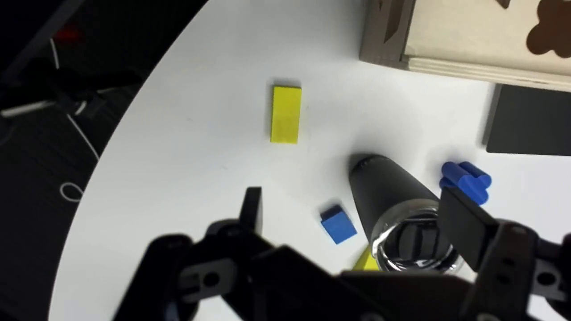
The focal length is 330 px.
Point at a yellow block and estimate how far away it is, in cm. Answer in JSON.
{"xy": [286, 107], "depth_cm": 34.2}
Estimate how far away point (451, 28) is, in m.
0.224
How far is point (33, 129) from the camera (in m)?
1.123
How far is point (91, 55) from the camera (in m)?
1.013
